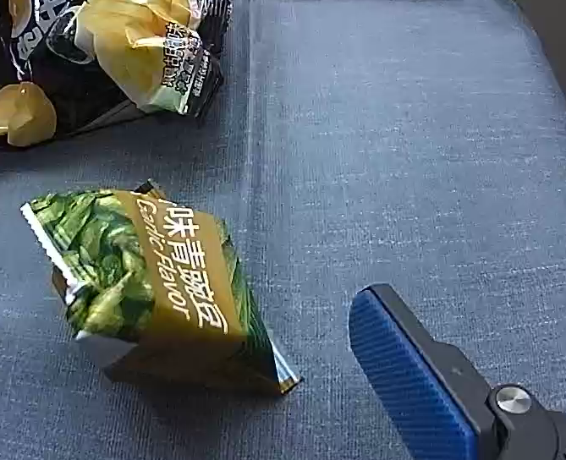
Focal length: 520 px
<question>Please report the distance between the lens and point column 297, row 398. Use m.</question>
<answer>0.132 m.</answer>
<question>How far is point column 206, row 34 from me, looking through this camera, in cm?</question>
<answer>16.7 cm.</answer>
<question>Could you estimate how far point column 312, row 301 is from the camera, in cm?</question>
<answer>14.6 cm.</answer>
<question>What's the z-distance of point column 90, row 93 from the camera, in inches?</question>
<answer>6.3 in.</answer>
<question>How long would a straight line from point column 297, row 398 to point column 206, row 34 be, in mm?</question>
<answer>119 mm.</answer>
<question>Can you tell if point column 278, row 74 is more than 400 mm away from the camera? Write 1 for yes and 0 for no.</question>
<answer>0</answer>
